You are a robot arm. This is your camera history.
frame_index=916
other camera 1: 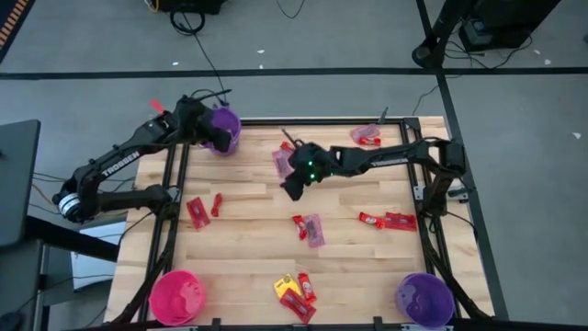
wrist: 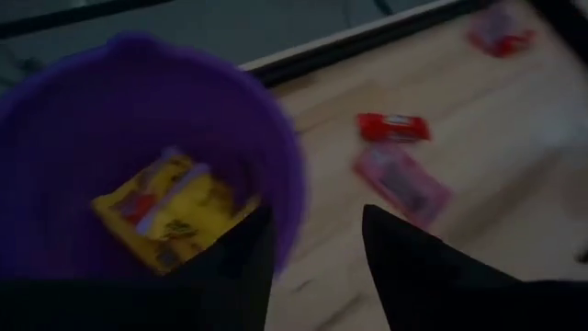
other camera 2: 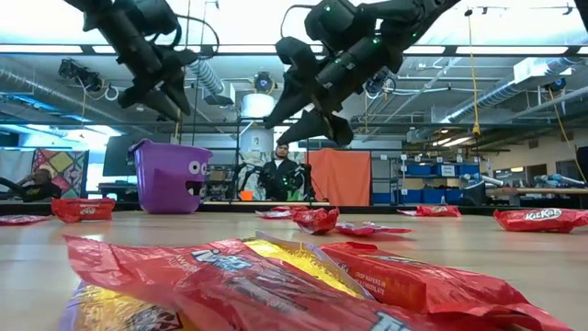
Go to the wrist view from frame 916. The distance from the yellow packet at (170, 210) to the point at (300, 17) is 156.6 centimetres.
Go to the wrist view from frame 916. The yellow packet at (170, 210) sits 21.3 centimetres from the camera.
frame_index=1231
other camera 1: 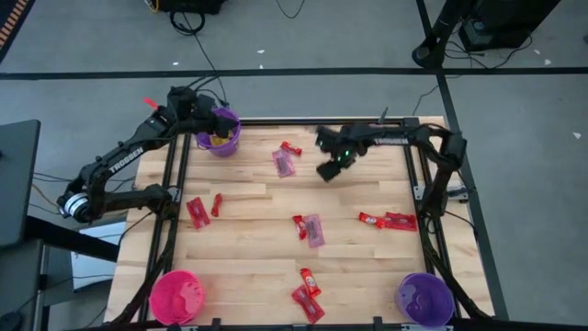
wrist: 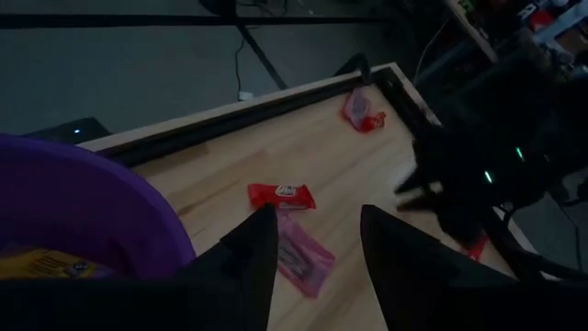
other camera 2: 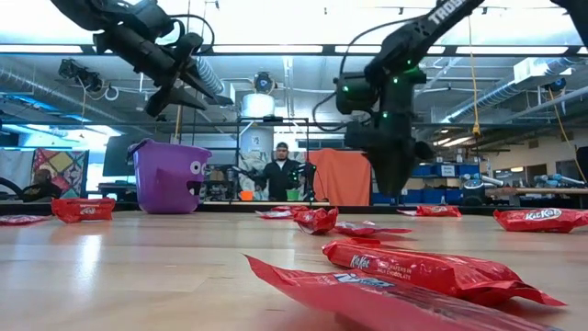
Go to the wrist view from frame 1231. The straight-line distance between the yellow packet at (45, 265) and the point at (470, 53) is 317.1 centimetres.
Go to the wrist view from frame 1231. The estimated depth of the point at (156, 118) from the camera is 130.2 centimetres.
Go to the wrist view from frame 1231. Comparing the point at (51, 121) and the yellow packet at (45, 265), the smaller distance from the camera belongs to the yellow packet at (45, 265).
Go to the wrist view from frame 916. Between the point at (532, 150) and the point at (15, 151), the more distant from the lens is the point at (532, 150).
